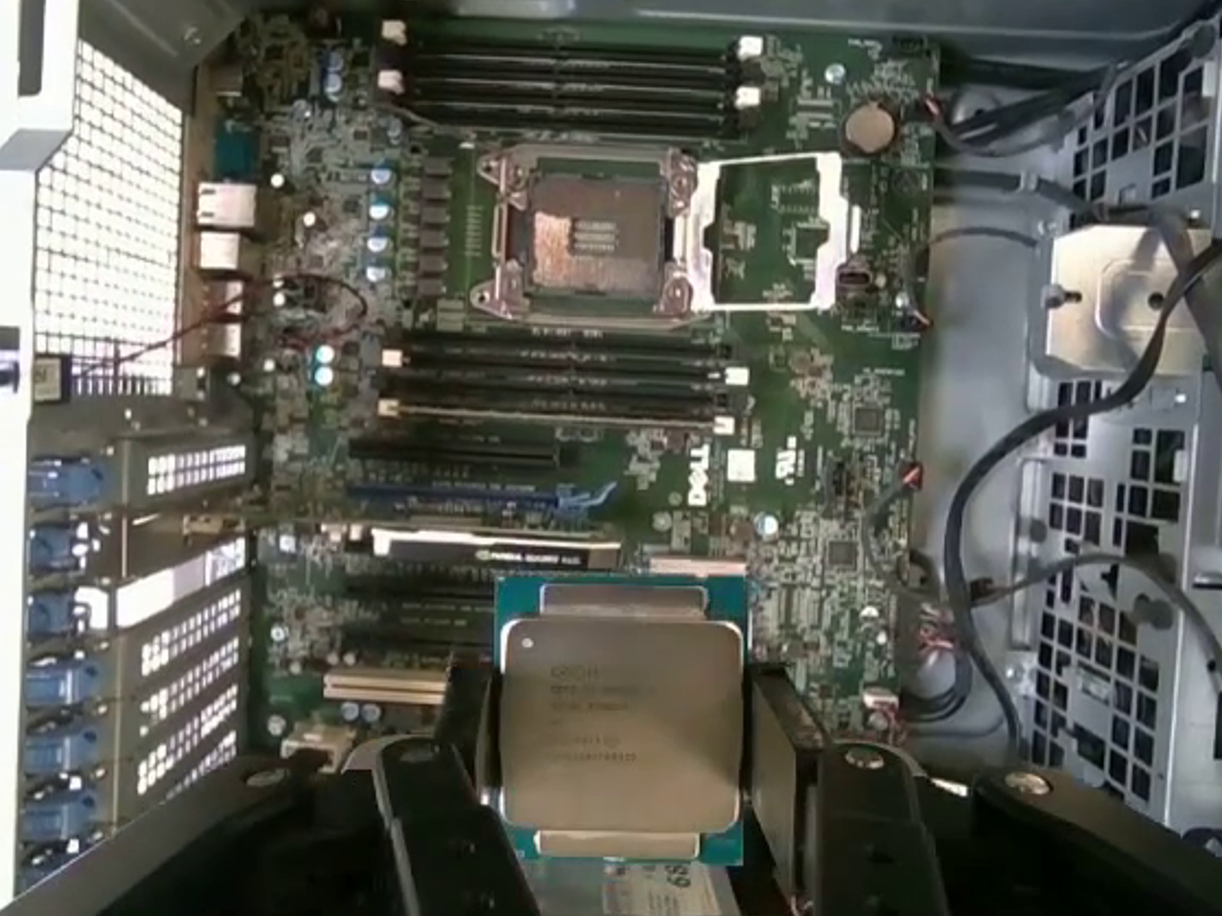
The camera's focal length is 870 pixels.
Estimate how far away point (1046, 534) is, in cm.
38.2
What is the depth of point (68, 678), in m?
0.259
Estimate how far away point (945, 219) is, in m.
0.385
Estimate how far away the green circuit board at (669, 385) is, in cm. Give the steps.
True span ≈ 28.8 cm
Edges: (252, 377), (916, 391)
Apparent span = √((916 - 252)² + (391 - 377)²) = 664 px
Distance from the camera = focal length × true span / apparent span = 870 × 28.8 / 664 = 37.7 cm
